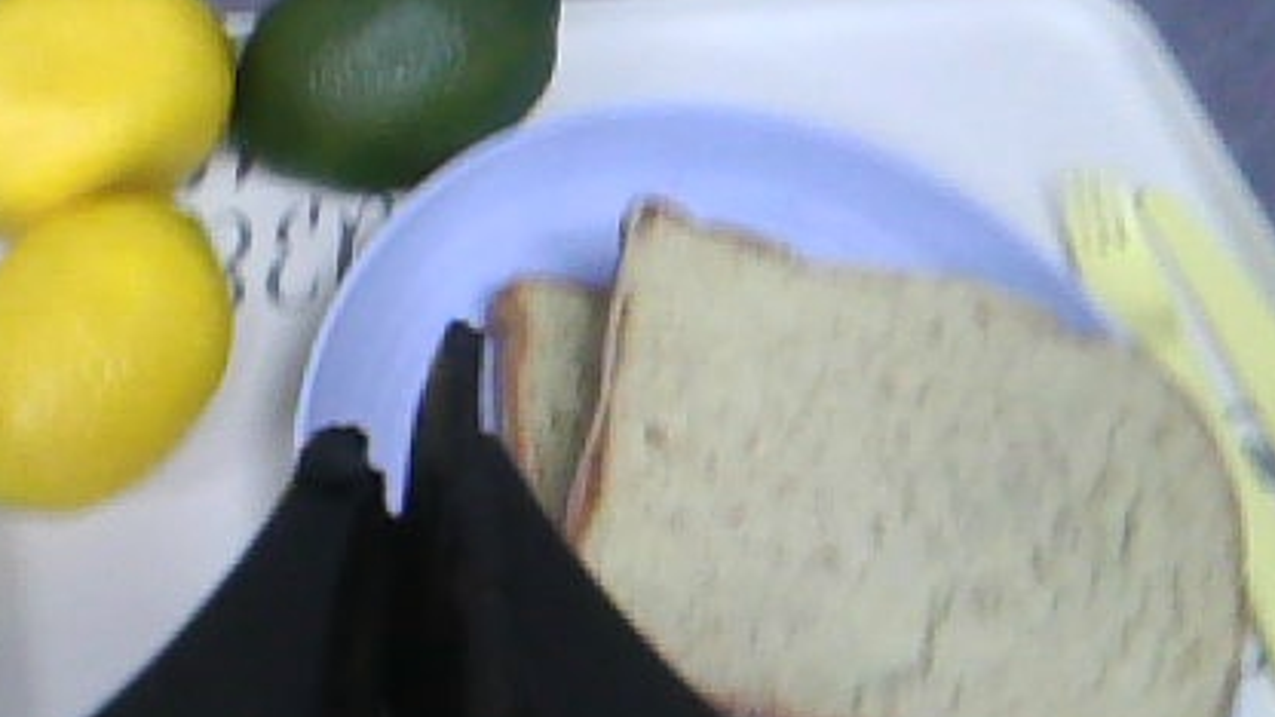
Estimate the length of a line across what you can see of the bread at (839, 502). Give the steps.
Physical span ~ 14.2 cm
Endpoints: (589, 440), (1240, 603)
Span in the image = sqrt((1240 - 589)**2 + (603 - 440)**2) = 671 px
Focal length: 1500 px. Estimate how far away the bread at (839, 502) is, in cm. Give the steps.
Depth = focal length * physical span / span in the image = 1500 * 14.2 / 671 = 31.7 cm
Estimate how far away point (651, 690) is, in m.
0.081
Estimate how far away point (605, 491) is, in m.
0.318
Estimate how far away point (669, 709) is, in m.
0.079
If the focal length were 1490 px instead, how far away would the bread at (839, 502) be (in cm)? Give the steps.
Depth = focal length * physical span / span in the image = 1490 * 14.2 / 671 = 31.5 cm
